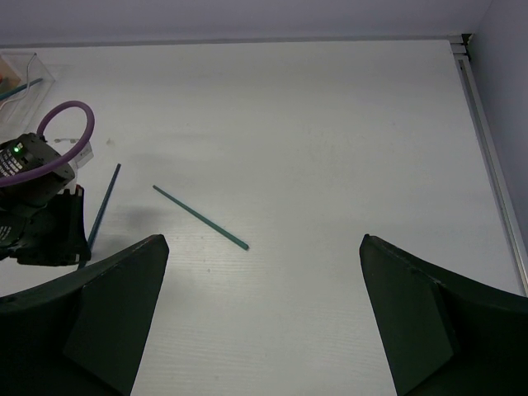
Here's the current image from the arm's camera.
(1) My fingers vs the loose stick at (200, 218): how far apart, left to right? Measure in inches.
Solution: left 3.6
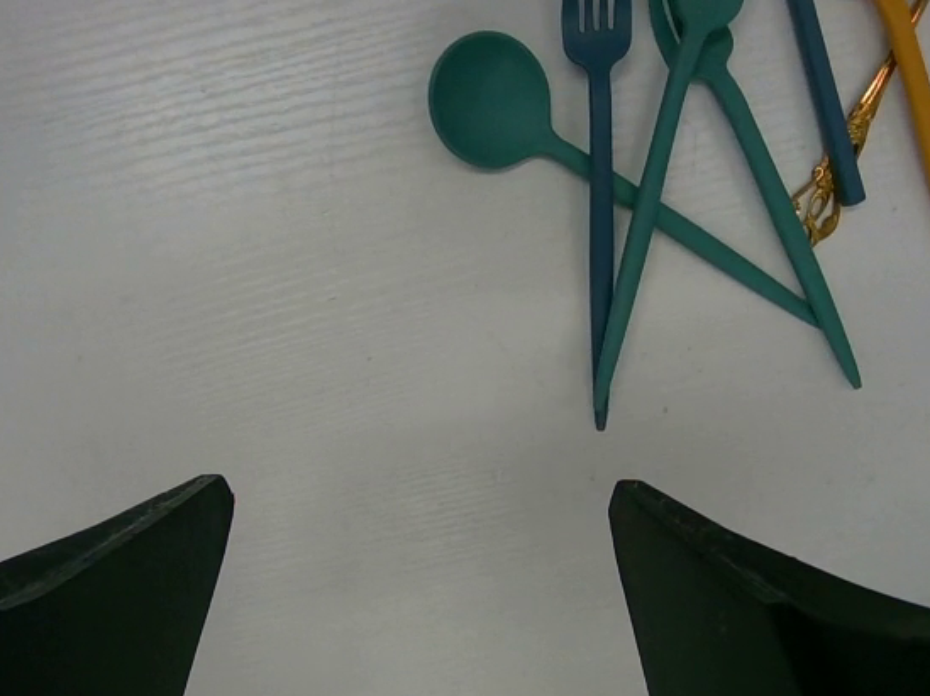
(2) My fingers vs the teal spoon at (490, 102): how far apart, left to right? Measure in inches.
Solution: right 0.8
